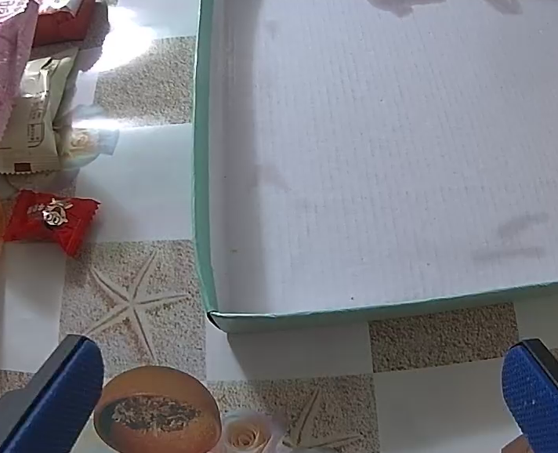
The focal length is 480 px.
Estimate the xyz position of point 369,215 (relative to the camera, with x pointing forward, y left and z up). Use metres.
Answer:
(0.207, -0.039, 0.005)

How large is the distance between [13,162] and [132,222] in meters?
0.07

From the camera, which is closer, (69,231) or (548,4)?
(69,231)

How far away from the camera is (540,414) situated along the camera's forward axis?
0.276ft

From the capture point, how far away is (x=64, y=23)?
24.4 centimetres

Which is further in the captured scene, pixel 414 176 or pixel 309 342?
pixel 414 176

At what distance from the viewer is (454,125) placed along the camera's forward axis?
225mm

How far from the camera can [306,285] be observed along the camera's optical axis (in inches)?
7.74

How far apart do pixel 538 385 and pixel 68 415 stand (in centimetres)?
9.7

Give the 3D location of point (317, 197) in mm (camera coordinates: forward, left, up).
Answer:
(212, -17, 12)

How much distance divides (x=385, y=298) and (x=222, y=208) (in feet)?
0.26

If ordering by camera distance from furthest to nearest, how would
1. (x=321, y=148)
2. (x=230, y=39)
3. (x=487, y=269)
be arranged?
(x=230, y=39) > (x=321, y=148) > (x=487, y=269)

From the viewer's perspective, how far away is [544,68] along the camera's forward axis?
241mm

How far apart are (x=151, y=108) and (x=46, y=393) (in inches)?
7.13

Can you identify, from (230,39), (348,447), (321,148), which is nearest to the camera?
(348,447)

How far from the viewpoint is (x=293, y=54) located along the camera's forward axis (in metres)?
0.24

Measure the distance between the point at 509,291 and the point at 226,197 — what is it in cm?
12.4

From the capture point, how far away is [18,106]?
21.2 centimetres

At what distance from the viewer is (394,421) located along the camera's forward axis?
0.572 ft

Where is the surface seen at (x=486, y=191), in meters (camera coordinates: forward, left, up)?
(0.210, -0.096, 0.015)

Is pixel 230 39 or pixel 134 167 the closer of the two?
pixel 134 167

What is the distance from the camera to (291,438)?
174 millimetres

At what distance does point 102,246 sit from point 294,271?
86 mm
